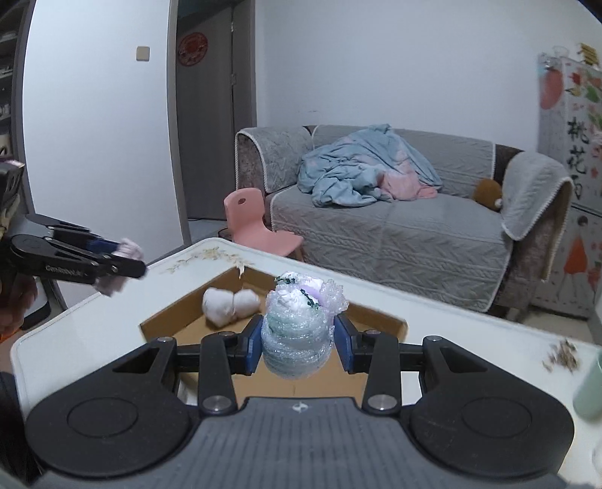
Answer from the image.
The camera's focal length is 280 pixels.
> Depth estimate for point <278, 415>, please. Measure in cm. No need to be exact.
5
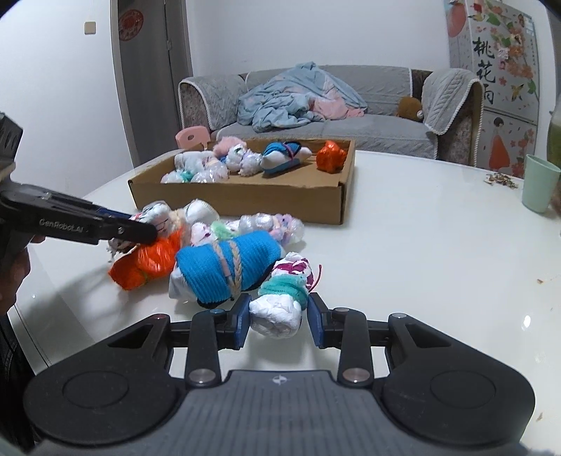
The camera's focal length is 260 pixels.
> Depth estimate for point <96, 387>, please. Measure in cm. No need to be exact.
4
